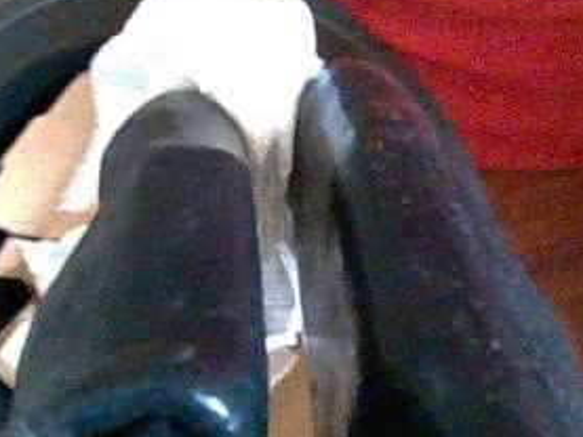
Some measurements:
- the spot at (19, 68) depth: 0.416 m
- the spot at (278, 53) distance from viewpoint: 0.098 m
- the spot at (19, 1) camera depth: 0.380 m
